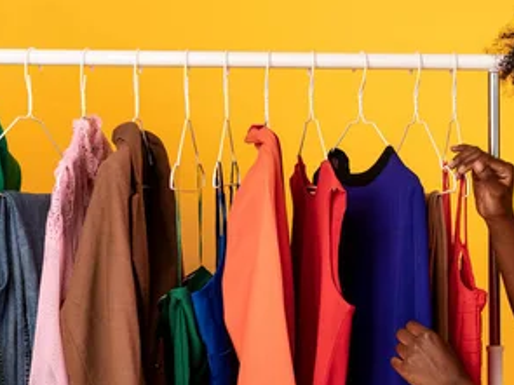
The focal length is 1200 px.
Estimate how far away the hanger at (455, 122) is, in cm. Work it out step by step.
Edges: (452, 54), (460, 187)
Physical size ≈ 26.8 cm
Apparent size = √((460 − 452)² + (187 − 54)²) = 133 px
Depth = focal length × physical size / apparent size = 1200 × 26.8 / 133 = 241.8 cm
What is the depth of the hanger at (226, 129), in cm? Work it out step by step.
Edges: (228, 52), (228, 194)
Physical size ≈ 27.0 cm
Apparent size = 194 − 52 = 142 px
Depth = focal length × physical size / apparent size = 1200 × 27.0 / 142 = 228.2 cm
